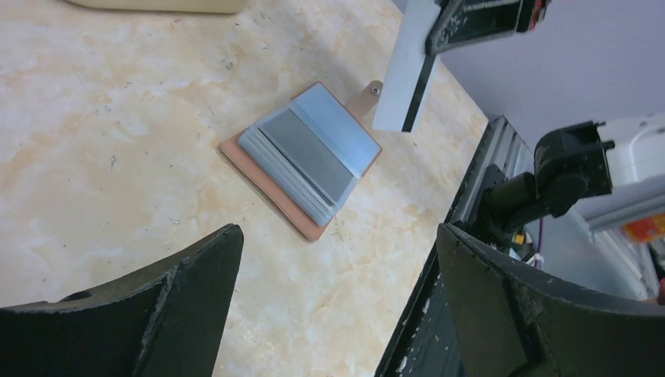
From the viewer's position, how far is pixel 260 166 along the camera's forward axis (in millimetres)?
264

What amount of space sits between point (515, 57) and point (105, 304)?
743 millimetres

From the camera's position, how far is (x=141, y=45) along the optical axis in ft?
0.846

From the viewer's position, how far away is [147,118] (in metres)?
0.234

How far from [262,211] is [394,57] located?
0.143 meters

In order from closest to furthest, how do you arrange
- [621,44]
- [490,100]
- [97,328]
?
[97,328] < [621,44] < [490,100]

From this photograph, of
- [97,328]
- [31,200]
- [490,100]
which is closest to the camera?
[97,328]

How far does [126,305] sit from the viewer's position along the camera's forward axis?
69 millimetres

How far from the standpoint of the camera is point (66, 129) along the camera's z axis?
0.200m

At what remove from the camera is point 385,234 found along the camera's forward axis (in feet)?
1.074

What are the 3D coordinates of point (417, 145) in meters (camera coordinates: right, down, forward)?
(0.104, -0.056, 0.442)

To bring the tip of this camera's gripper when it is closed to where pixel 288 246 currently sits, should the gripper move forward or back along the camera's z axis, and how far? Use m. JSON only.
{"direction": "forward", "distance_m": 0.107}

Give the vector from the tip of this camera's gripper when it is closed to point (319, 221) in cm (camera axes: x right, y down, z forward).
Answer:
(-1.5, 0.6, 11.9)

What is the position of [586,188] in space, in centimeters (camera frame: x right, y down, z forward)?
(27.0, 0.0, 36.5)

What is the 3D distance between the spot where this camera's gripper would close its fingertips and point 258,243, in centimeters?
11.1

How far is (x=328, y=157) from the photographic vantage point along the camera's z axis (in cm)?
30.0

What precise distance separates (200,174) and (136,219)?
0.053 m

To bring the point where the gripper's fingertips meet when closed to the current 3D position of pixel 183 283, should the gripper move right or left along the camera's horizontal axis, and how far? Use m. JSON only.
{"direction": "left", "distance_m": 0.043}

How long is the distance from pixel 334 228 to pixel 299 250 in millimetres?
43

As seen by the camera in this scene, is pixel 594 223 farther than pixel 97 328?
Yes

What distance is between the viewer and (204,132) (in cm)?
25.7

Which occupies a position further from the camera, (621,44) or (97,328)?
(621,44)

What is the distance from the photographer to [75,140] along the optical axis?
201 millimetres

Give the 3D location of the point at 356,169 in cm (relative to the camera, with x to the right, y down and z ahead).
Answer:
(1.8, -1.9, 32.8)

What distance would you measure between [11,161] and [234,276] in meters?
0.145

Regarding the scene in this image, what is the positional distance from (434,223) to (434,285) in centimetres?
7.7
